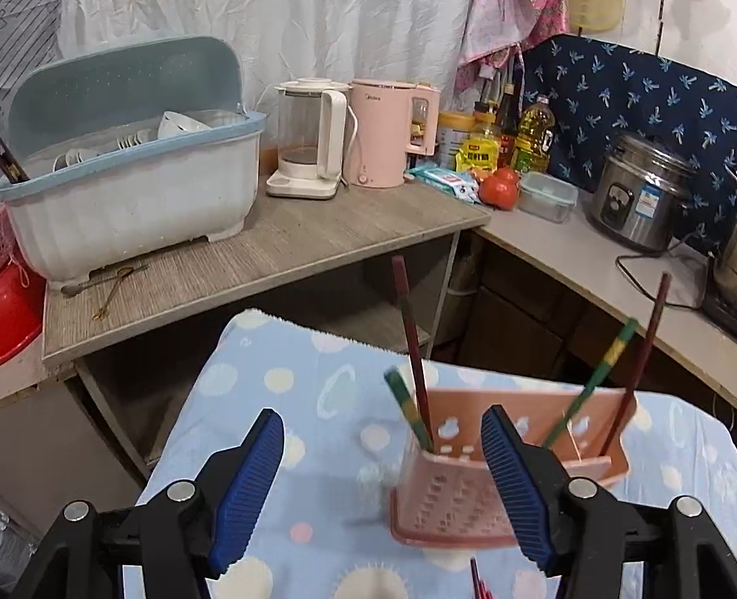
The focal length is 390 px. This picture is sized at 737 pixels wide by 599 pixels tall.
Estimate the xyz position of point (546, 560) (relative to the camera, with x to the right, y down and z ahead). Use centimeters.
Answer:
(3.5, 5.2, 5.8)

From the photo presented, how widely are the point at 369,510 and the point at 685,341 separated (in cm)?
61.0

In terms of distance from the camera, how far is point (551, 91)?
1.080 m

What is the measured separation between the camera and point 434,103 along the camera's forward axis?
74.1cm

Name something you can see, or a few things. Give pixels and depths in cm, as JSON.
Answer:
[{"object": "blue cloth", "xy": [290, 532], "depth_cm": 29.3}, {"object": "pink holder", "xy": [452, 501], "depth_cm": 24.5}]

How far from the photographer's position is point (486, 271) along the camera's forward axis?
0.948 m

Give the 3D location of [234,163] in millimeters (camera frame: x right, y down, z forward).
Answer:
(-189, -192, 502)

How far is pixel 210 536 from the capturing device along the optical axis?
6.3 centimetres

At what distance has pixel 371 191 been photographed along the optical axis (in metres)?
0.803

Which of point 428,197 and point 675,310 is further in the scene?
point 428,197

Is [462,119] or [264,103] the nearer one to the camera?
[264,103]

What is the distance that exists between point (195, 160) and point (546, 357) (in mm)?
850

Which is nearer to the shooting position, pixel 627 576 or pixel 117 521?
pixel 117 521

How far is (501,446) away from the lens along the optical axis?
9.9cm

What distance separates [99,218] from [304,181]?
0.417 metres

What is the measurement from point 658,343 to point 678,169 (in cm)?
45.9

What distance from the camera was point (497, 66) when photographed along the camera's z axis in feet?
3.397

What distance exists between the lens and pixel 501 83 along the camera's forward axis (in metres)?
1.072
